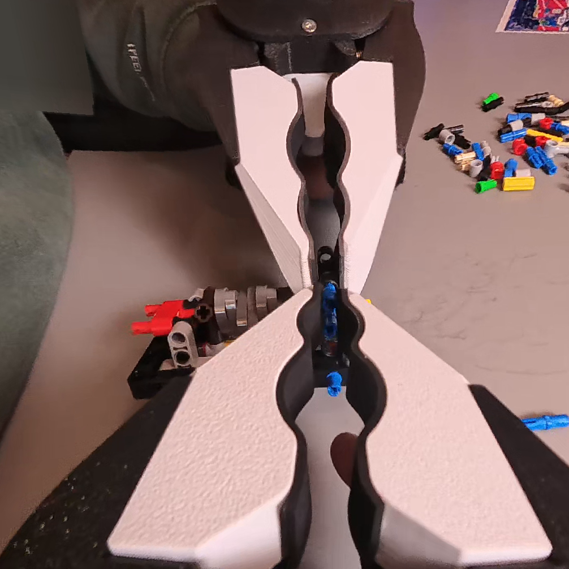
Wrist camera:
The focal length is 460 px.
Input: From where this photo was taken, how far away is the spot at pixel <143, 481>?
Output: 7.3 centimetres
Input: For the spot at pixel <124, 322> and the spot at pixel <104, 559>, how much farther from the camera is the first?
Output: 18.8 centimetres
Input: From this vantage point, how far off is the spot at pixel <495, 190>?
Output: 26.3 centimetres
Input: Camera-to-spot at pixel <315, 260> range?
Output: 16.5 centimetres
Input: How far is the spot at pixel <115, 130> located from the spot at pixel <495, 190>?
Output: 27.7 centimetres
Input: Please report the distance between the lens and the spot at pixel <115, 130>.
Output: 37.2 centimetres
Input: Determine whether the spot at pixel <480, 243> is positioned at a distance of less than 10 centimetres from the camera.
Output: no
Input: Now find how far the spot at pixel <124, 322> is from the spot at pixel <143, 481>.
Output: 18.6 centimetres
